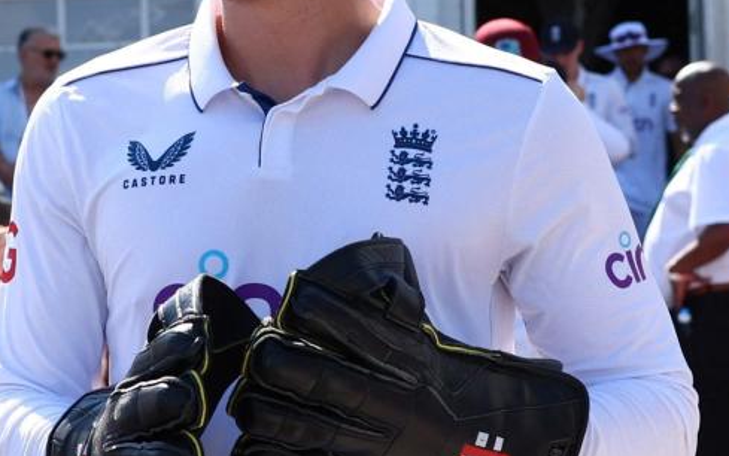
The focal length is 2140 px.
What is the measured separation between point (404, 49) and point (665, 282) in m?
6.03

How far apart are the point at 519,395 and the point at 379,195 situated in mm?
296

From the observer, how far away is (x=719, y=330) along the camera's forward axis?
8440 millimetres

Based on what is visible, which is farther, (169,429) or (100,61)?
(100,61)

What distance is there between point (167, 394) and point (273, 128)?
0.43 m

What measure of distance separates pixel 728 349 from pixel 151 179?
6.05m

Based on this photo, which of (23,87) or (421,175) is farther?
(23,87)

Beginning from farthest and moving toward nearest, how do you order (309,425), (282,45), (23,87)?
1. (23,87)
2. (282,45)
3. (309,425)

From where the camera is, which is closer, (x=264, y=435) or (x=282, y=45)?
(x=264, y=435)

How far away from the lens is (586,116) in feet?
8.97

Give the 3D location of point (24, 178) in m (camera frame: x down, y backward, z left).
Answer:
(-0.07, -2.81, 0.45)

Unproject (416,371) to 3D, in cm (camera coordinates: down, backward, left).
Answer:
(16, -242, -6)

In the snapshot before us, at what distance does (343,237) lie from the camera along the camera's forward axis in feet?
8.50

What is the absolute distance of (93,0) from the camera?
13.4 metres

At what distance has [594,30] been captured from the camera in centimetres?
1446

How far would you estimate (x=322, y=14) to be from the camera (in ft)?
9.17

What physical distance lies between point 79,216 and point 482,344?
539 millimetres

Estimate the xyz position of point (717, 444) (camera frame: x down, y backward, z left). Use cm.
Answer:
(82, -823, -133)

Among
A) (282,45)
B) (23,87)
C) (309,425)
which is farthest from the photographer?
(23,87)

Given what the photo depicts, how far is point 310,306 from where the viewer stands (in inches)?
92.4

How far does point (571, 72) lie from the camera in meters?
10.0

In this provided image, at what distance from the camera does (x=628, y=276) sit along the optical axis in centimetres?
268

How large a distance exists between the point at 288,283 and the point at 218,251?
0.27m
